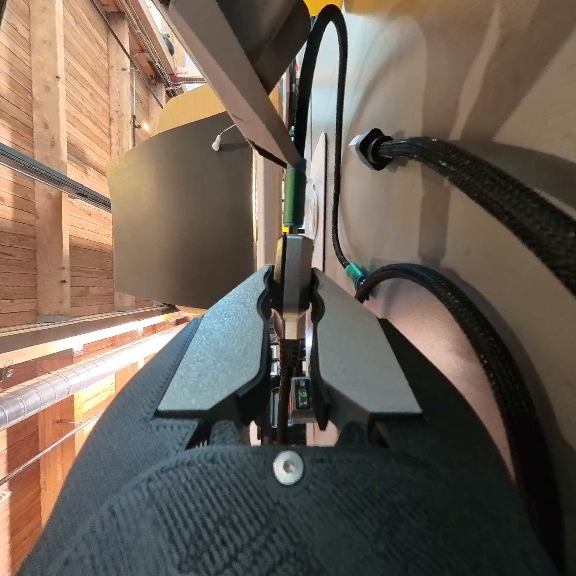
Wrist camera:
Which is closer: the surface at (92, 403), the surface at (539, 399)?
(a) the surface at (539, 399)
(b) the surface at (92, 403)
-> a
Need the camera-distance difference: the surface at (2, 545) minus the surface at (513, 156).
(a) 0.9 feet
(b) 7.5 feet
(c) 1.8 feet
(d) 3.7 feet
-> b
Give me the depth of the surface at (106, 295).
(a) 12.6 feet
(b) 3.6 feet
(c) 23.4 feet
(d) 6.8 feet
-> a
Please report the distance between the lens and the surface at (33, 92).
(a) 1.1 feet
(b) 2.3 feet
(c) 4.5 feet
(d) 9.1 feet
-> d
How far apart are the surface at (513, 156) and the surface at (77, 523) in real space, point to point?
(a) 0.4 feet
(b) 0.7 feet
-> a
